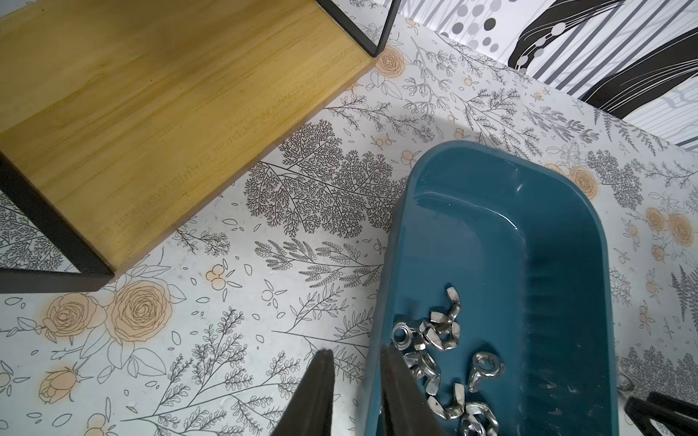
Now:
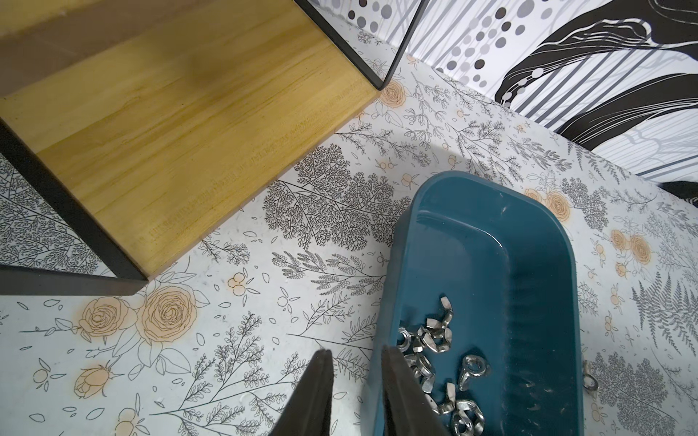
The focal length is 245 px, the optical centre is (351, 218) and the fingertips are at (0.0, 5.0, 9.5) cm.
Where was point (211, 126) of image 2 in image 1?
[183, 103]
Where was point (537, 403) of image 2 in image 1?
[559, 407]
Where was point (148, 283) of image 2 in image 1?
[117, 277]
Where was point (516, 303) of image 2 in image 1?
[535, 293]
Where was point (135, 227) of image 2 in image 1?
[100, 216]
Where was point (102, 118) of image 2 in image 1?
[63, 98]
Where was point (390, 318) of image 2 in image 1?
[384, 312]
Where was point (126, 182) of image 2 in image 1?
[90, 167]
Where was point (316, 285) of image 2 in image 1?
[304, 276]
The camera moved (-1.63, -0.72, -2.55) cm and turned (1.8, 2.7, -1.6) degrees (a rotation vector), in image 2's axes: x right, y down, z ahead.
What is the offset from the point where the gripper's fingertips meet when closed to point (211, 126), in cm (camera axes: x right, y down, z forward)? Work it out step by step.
Match in image 1: (183, 103)
Lens distortion: small
Without the rotation = (183, 103) rotated by (-1.8, -2.7, 1.6) degrees = (171, 104)
Disparity in x = 171 - 211 = -40 px
Pixels from centre = 171 - 351 = -180 px
Depth = (focal length * move right - pixels from centre * move ahead) / disparity = (245 * (-1.63) - (-180) * (-2.55)) / (-40) = (-399.35 - 459) / (-40) = -858.35 / (-40) = 21.5 cm
Right of the camera ≈ -12.3 cm
Down from the camera ≈ -7.6 cm
Offset = (right, down, depth) - fingertips = (-12.3, -7.6, 21.5) - (0.0, 5.0, 9.5) = (-12.3, -12.6, 12.0) cm
Between the fingers? no
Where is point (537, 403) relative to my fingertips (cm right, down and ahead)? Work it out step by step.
Match in image 1: (559, 407)
Lens distortion: small
Without the rotation = (559, 407) rotated by (-1.8, -2.7, 1.6) degrees = (539, 418)
Disparity in y = 418 - 403 = 15 px
Pixels from centre = 418 - 218 = 200 px
Depth = (focal length * move down - pixels from centre * move ahead) / disparity = (245 * (-0.72) - 200 * (-2.55)) / 15 = (-176.4 - (-510)) / 15 = 333.6 / 15 = 22.2 cm
Right of the camera ≈ 16.9 cm
Down from the camera ≈ 15.7 cm
Offset = (right, down, depth) - fingertips = (16.9, 15.7, 22.2) - (0.0, 5.0, 9.5) = (16.9, 10.7, 12.7) cm
Between the fingers? no
